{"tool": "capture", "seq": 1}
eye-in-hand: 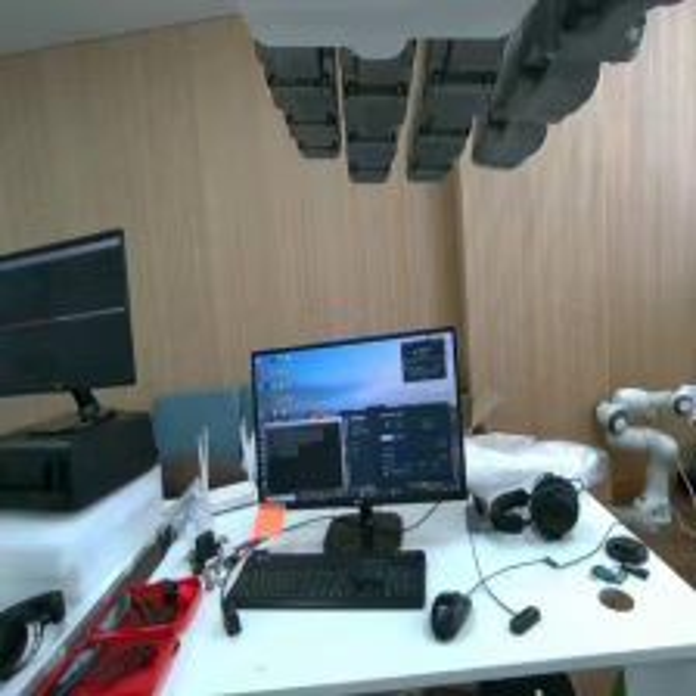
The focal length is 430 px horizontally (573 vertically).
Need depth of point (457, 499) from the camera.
~1.05 m
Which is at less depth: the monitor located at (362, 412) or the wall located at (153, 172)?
the monitor
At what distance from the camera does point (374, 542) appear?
~1.07 m
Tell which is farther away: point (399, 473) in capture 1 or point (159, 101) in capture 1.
point (159, 101) in capture 1
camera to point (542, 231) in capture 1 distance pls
~2.47 m
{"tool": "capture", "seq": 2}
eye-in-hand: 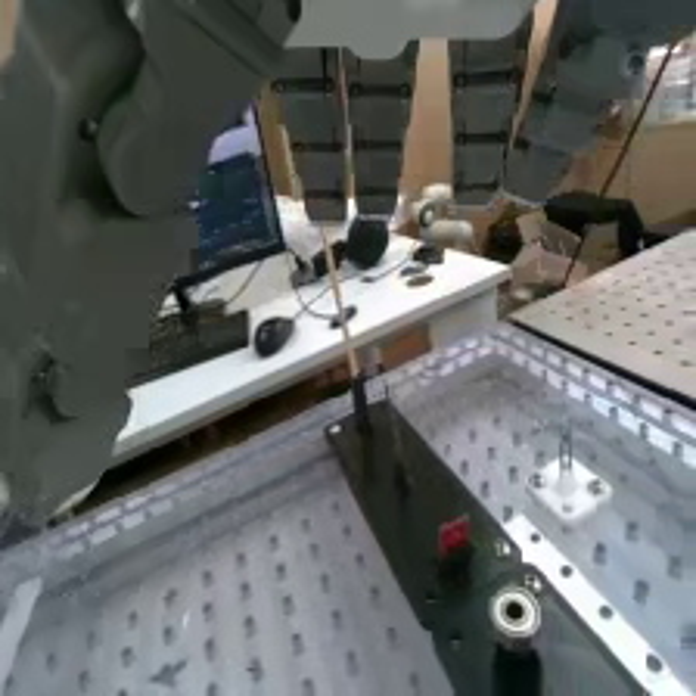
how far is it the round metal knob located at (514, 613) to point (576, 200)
~2.63 m
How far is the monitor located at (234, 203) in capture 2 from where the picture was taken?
~0.99 m
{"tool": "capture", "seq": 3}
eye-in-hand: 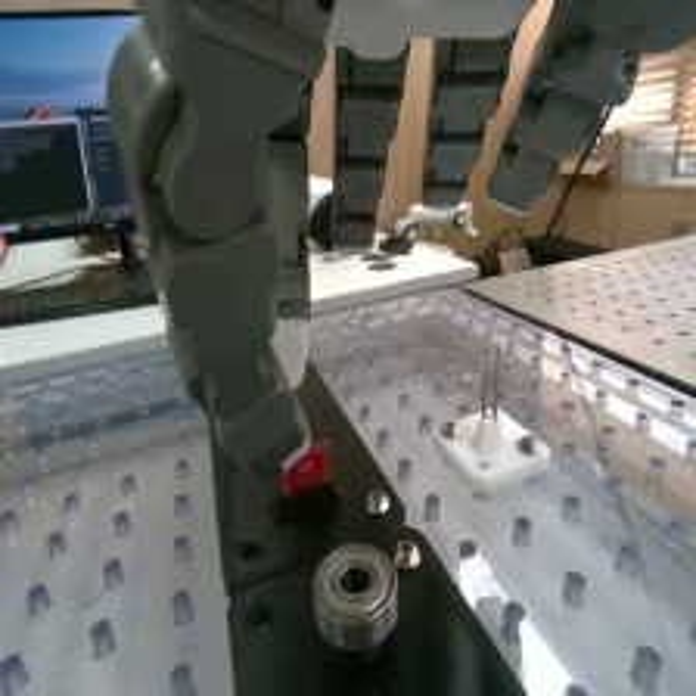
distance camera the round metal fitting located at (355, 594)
~0.11 m
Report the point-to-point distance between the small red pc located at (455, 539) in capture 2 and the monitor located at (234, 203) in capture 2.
~0.88 m
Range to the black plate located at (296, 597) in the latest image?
~0.13 m
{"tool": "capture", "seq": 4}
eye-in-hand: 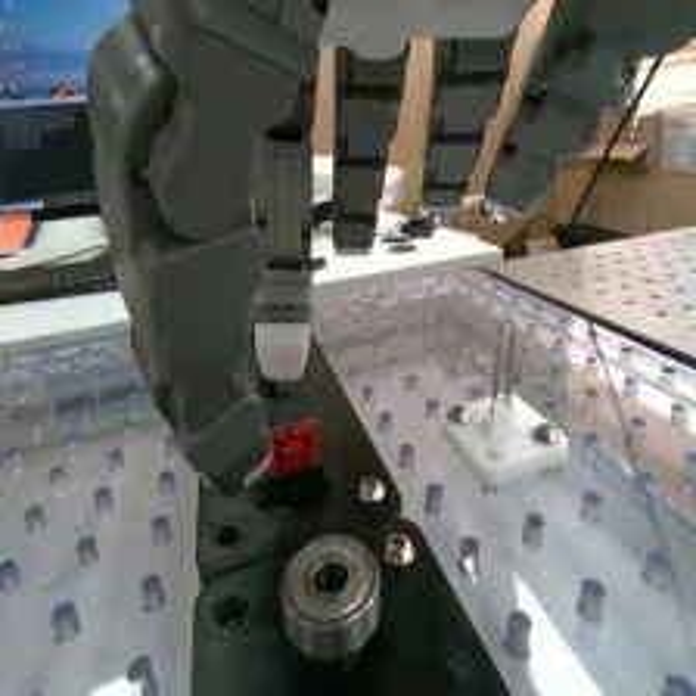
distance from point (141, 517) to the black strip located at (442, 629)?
~0.12 m
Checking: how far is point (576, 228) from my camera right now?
~2.40 m
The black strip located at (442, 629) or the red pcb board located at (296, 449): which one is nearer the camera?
the black strip
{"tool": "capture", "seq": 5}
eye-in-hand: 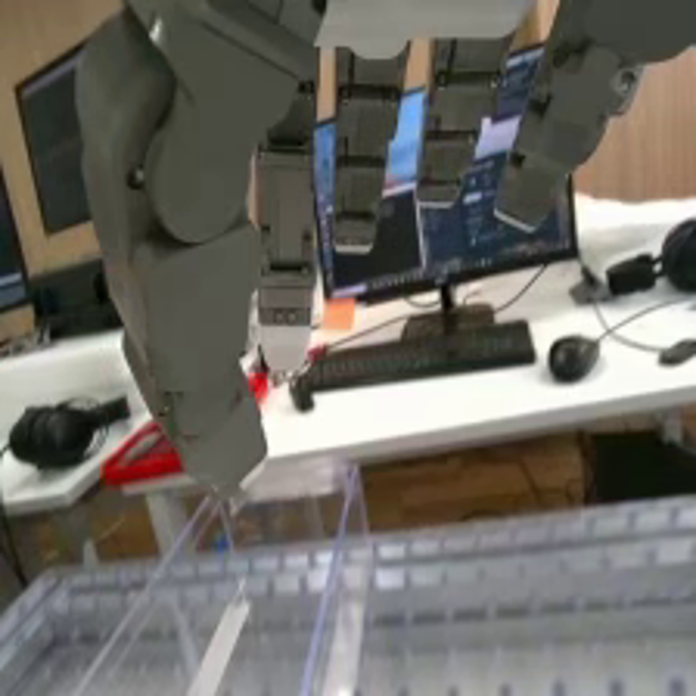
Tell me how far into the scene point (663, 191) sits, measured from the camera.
~2.13 m
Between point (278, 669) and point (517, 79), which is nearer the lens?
point (278, 669)
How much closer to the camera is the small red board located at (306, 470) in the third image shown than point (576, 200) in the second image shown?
2.27 m
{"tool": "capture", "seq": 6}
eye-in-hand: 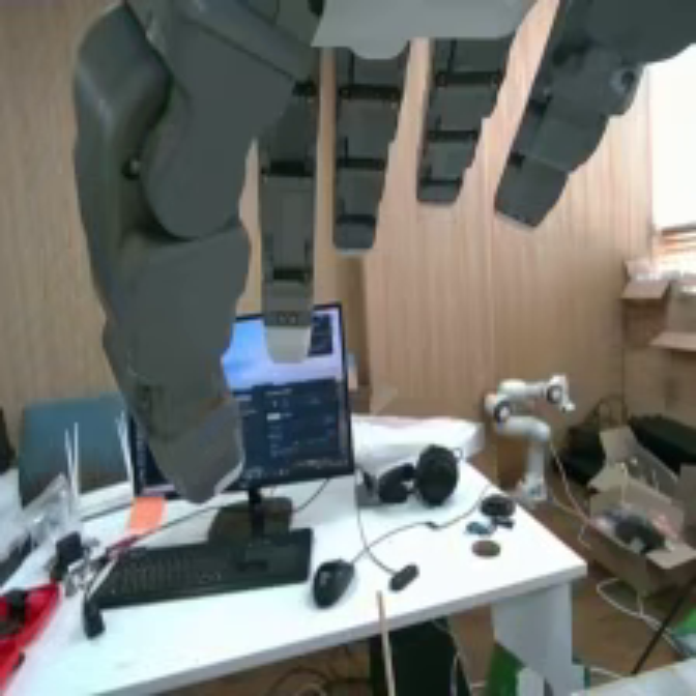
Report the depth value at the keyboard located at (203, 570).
~0.89 m
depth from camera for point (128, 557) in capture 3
~0.16 m
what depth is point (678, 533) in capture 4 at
~0.13 m
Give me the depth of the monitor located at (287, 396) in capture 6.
~1.06 m
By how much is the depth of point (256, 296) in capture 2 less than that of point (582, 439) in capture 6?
1.82 m
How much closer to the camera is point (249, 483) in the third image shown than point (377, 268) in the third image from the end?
0.53 m
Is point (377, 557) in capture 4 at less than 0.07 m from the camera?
nope
